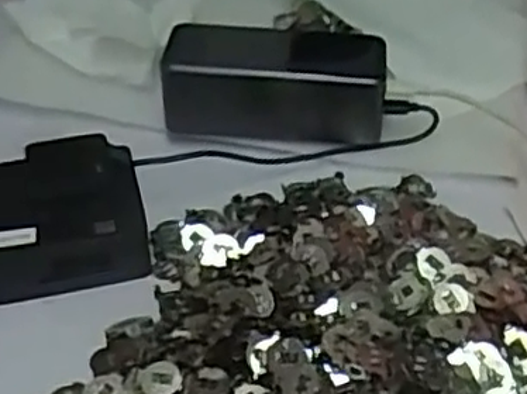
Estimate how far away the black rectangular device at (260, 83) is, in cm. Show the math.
Opposite edges: (161, 78), (385, 90)
Actual size ≈ 13.5 cm
Size in pixels = √((385 - 161)² + (90 - 78)²) = 224 px
Focal length ≈ 850 px
Depth = focal length × actual size / size in pixels = 850 × 13.5 / 224 = 51.2 cm
